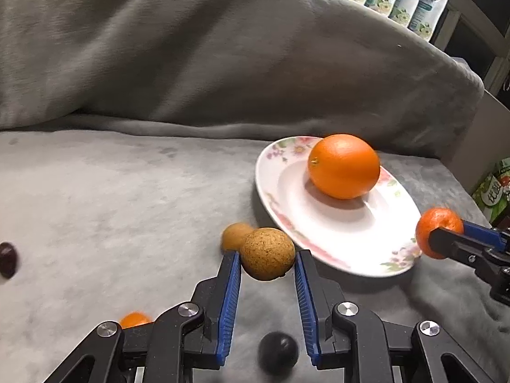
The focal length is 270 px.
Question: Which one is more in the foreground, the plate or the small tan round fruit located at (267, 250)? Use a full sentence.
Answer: Of the plate and the small tan round fruit located at (267, 250), the one in front from the camera's view is the small tan round fruit.

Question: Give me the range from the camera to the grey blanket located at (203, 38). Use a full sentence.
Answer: The camera is separated from the grey blanket located at (203, 38) by 0.239 m.

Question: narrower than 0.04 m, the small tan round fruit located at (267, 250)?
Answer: yes

